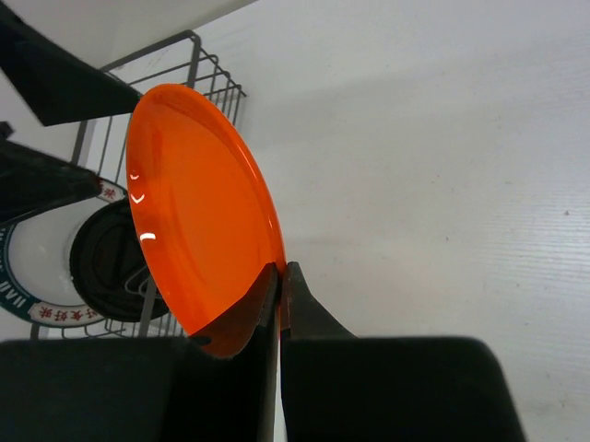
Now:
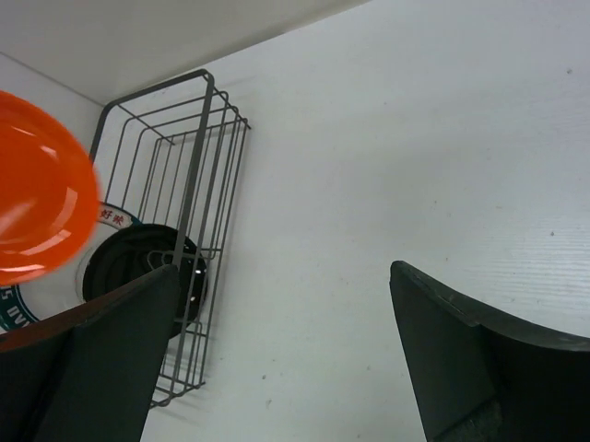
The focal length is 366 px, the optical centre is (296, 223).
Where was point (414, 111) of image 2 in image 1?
[418, 74]
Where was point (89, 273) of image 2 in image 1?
[76, 247]
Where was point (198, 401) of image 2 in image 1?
hidden
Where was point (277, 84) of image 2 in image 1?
[273, 46]
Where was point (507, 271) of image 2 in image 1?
[513, 253]
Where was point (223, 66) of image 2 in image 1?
[218, 28]
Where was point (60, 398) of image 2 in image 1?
on the gripper
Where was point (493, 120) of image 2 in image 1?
[507, 82]
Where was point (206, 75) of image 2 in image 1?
[192, 37]
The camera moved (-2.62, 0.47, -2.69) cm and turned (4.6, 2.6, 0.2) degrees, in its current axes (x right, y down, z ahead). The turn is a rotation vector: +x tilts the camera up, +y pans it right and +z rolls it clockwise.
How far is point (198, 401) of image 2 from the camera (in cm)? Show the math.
Match in image 1: hidden, so can't triangulate
Depth by eye ~ 45.7 cm
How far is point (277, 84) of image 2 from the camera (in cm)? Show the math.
Match in image 1: (273, 46)
Lens distortion: small
Without the rotation = (273, 46) rotated by (-4.6, -2.6, -0.2) degrees = (257, 80)
Parallax in x = 257 - 277 = -20 px
Pixels from centre = 257 - 296 = -39 px
Depth = (focal length * move right - pixels from centre * move ahead) / parallax = (366 * (-2.62) - (-39) * (-2.69)) / (-20) = (-958.92 - 104.91) / (-20) = -1063.83 / (-20) = 53.2 cm
